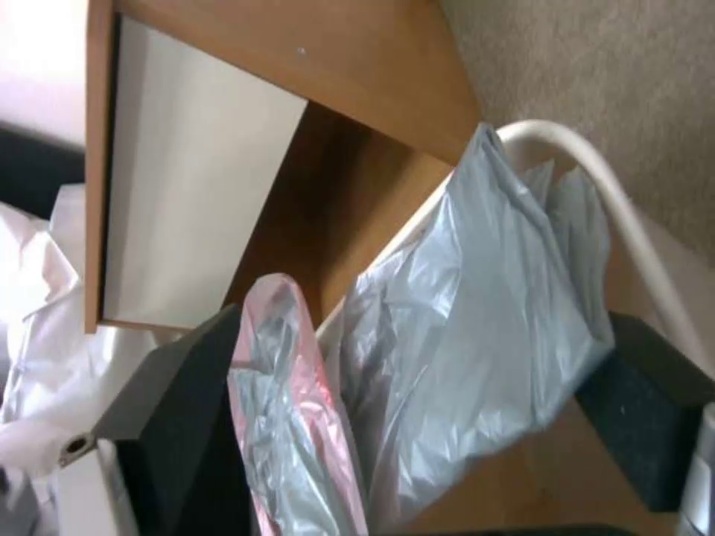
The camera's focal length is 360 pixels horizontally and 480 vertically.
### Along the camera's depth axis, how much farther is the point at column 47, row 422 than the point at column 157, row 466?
39.1 centimeters.

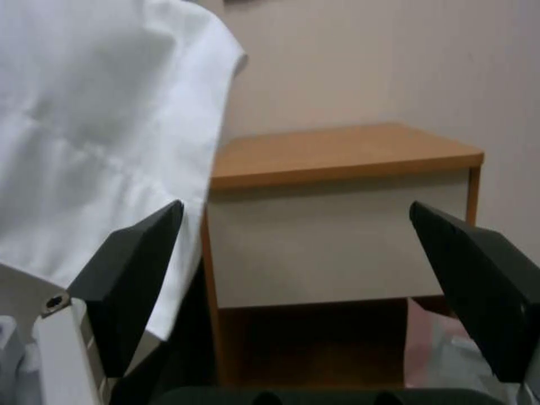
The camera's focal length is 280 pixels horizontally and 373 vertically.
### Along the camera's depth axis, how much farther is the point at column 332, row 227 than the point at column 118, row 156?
26.1 centimeters.

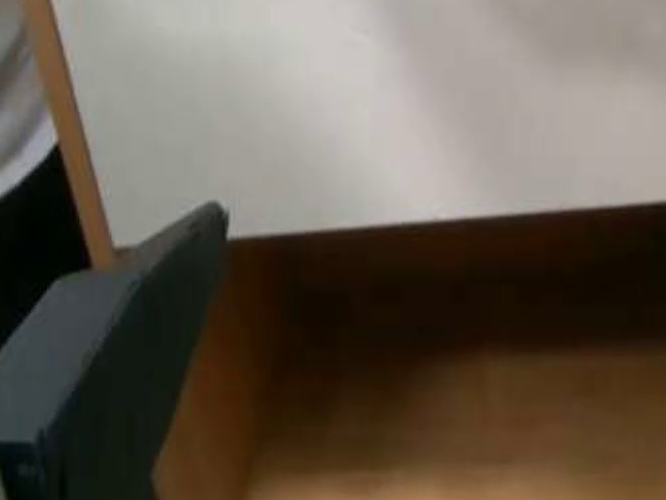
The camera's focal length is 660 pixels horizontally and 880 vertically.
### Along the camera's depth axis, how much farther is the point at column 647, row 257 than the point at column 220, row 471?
10.9 centimeters.

